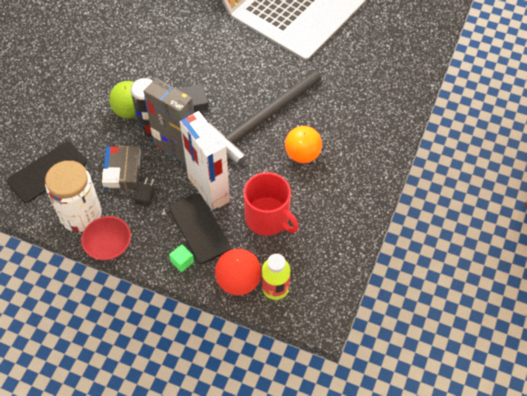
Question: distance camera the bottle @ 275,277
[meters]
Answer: 1.35 m

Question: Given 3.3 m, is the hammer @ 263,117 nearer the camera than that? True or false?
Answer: true

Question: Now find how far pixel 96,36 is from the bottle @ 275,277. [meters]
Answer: 0.76 m

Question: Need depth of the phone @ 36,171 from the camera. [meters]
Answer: 1.55 m

